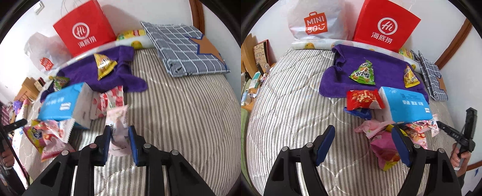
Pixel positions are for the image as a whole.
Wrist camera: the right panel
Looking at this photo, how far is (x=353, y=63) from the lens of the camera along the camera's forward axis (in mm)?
294

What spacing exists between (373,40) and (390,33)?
0.085m

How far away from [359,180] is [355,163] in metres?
0.037

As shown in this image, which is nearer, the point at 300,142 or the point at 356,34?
the point at 300,142

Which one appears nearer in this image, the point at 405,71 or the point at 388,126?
the point at 388,126

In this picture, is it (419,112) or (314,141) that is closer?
(314,141)

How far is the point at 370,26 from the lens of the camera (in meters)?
0.283

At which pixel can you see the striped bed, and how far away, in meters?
(286, 105), 0.157 meters

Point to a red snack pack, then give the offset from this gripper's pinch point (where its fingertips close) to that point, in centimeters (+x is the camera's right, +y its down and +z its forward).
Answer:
[364, 99], offset (0.3, -4.0, 4.1)

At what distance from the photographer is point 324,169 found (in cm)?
12.3

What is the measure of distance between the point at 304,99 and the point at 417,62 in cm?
55.7

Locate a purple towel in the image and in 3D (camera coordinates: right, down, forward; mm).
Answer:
(385, 66), at (90, -146, 349)

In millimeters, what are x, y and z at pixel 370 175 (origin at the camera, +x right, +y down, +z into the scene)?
(14, 144, 139)

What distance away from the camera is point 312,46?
0.265 m

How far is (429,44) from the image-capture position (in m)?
0.423

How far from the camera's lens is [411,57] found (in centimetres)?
46.8

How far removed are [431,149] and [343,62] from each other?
40.3cm

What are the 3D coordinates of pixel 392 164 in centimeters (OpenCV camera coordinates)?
(5.7, 12.0, 14.4)

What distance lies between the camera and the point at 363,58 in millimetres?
327

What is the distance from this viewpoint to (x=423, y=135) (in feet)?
0.555
